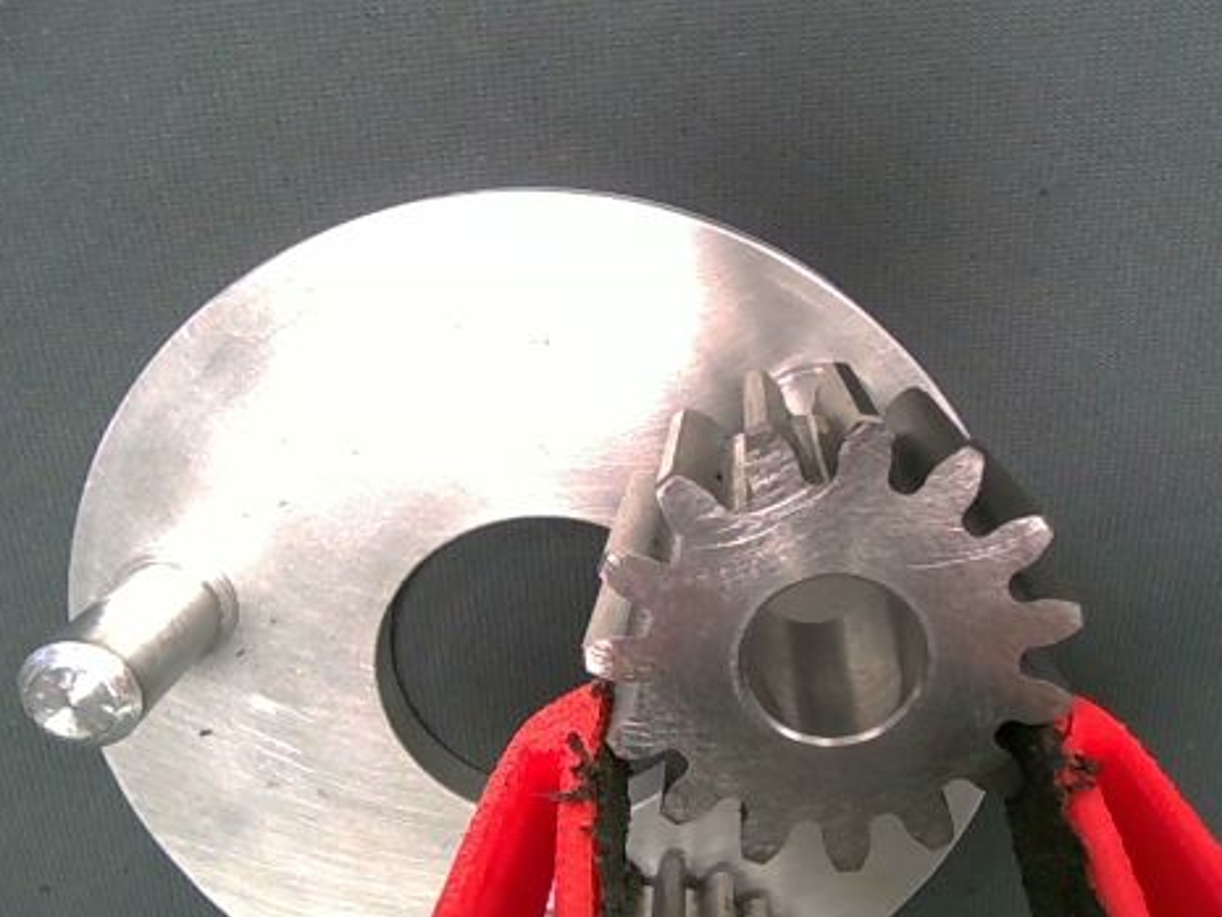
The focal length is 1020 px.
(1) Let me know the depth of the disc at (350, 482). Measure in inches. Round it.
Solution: Estimated at 5 inches.
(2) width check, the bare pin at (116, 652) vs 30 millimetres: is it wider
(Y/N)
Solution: N.
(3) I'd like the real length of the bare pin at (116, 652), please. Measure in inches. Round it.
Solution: Looks like 1 inch.
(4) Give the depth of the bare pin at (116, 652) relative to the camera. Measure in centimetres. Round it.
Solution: About 12 centimetres.
